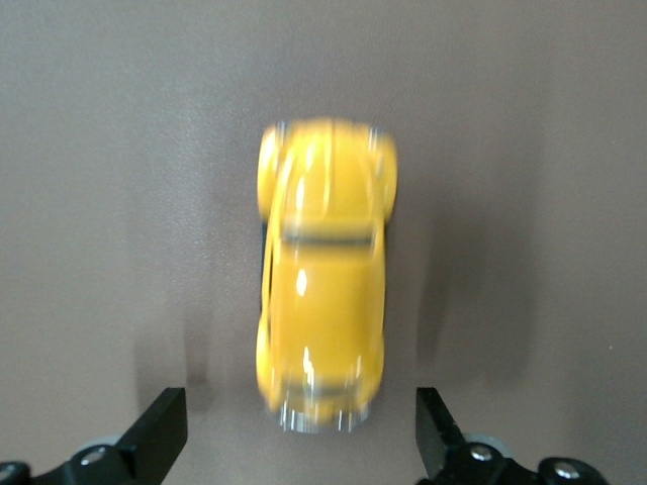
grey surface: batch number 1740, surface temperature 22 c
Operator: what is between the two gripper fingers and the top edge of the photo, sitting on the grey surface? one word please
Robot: car
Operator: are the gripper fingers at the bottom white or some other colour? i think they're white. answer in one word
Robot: black
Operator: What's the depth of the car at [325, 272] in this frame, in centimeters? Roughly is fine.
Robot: 12 centimeters.
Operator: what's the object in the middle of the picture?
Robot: it's a yellow toy car.
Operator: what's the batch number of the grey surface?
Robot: the grey surface's batch number is 1740.
